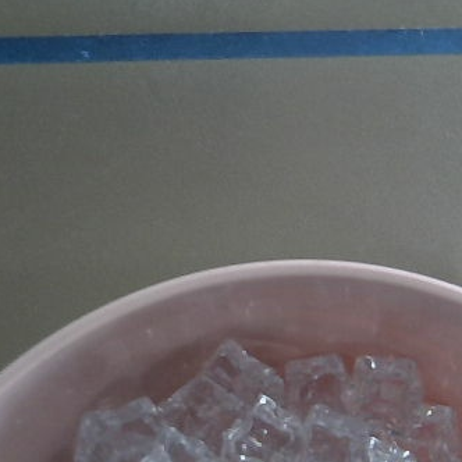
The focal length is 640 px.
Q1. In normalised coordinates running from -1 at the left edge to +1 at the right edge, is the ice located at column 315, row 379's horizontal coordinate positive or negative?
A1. positive

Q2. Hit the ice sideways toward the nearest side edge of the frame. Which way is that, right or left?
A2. right

